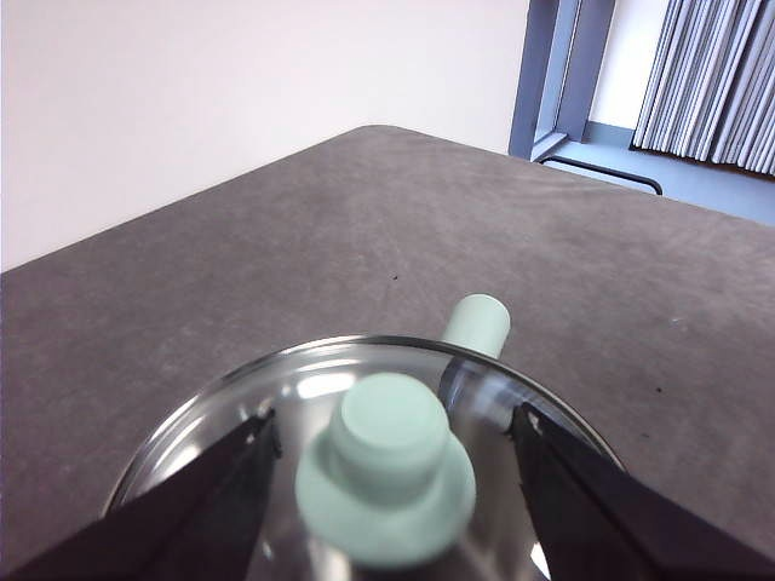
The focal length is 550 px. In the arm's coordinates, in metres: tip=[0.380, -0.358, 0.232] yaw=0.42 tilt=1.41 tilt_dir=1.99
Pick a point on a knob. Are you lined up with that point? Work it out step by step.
Knob: at (388, 465)
Where the gripper would land if lowered straight down: (402, 540)
Offset right in the picture ≈ -0.003 m
Offset up in the picture ≈ 0.007 m
Picture right, in the arm's axes = (cos(yaw), sin(yaw)) = (cos(0.42), sin(0.42)) = (0.913, 0.408)
Picture up, in the arm's axes = (-sin(yaw), cos(yaw)) = (-0.408, 0.913)
Move = offset right · picture right + offset up · picture up = -0.003 · (0.913, 0.408) + 0.007 · (-0.408, 0.913) = (-0.006, 0.005) m
Target = tip + move = (0.380, -0.358) + (-0.006, 0.005) = (0.374, -0.353) m
Distance to move = √((-0.006)² + 0.005²) = 0.008 m
Lined up (within 0.02 m)? 0.008 < 0.02, so yes
